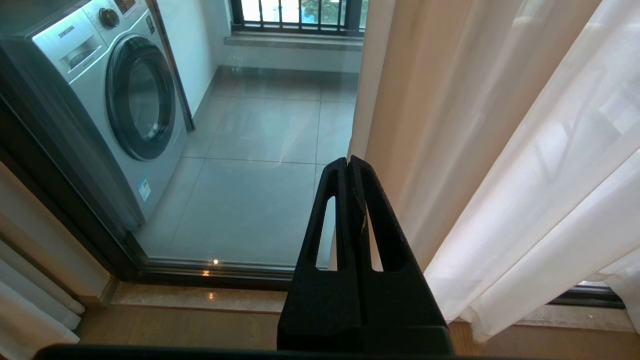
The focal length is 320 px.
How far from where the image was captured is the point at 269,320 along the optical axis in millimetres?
1102

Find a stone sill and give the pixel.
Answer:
[200,297]

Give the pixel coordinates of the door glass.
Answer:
(250,200)

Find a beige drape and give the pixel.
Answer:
[425,99]

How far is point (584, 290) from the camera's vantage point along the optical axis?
4.116 feet
